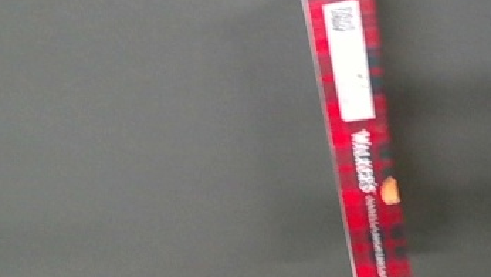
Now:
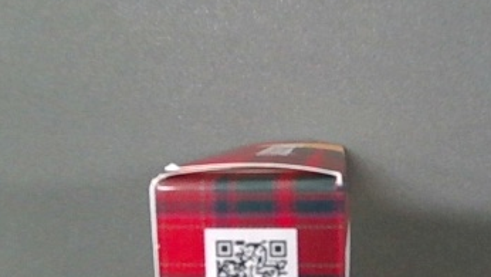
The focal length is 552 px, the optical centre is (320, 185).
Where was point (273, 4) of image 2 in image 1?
out of view
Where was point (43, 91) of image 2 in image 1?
out of view
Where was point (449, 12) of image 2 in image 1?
out of view
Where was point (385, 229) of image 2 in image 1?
[388, 11]
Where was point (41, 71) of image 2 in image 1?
out of view
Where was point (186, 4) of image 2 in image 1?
out of view
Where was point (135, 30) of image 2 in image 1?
out of view
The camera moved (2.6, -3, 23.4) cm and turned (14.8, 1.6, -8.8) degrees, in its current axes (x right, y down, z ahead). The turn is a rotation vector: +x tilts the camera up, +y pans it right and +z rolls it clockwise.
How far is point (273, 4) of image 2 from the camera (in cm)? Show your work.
In image 1: out of view, so can't triangulate
Estimated depth ~ 20.2 cm
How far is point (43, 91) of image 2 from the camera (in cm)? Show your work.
In image 1: out of view, so can't triangulate
Estimated depth ~ 21.3 cm
